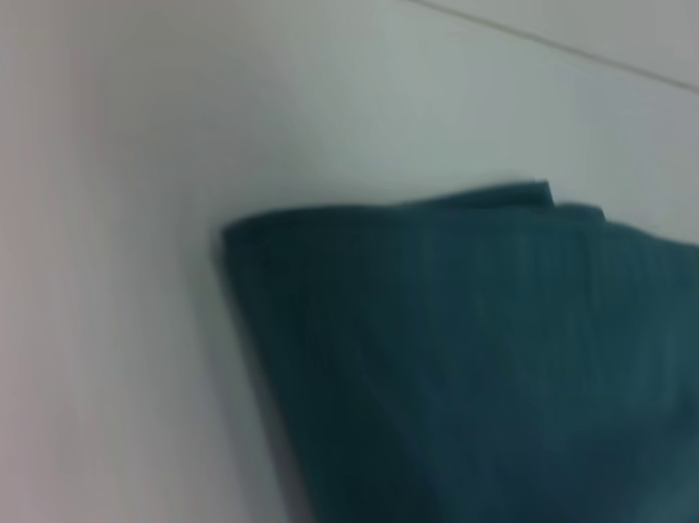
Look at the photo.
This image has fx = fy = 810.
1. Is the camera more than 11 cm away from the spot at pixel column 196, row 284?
Yes
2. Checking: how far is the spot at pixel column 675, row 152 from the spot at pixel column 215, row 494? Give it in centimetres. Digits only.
40.7
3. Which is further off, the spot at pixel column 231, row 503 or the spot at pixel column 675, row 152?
spot at pixel column 675, row 152
